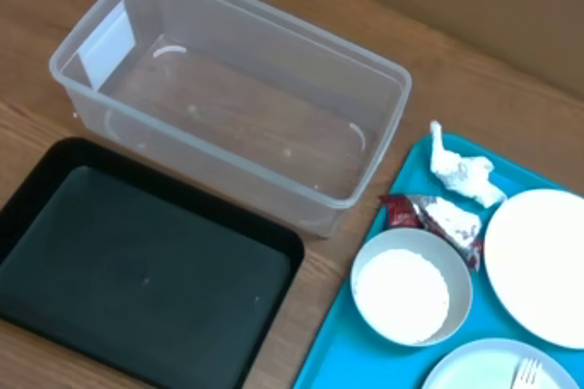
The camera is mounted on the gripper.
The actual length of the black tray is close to 0.27 m.
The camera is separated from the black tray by 0.54 m.
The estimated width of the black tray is 0.19 m.
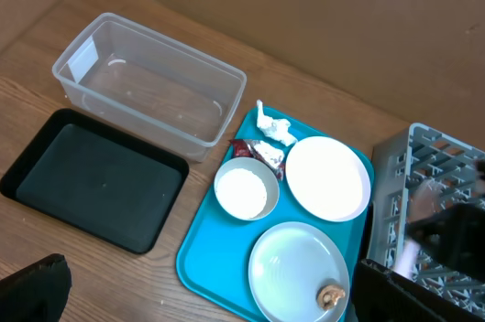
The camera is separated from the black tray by 0.54 m.
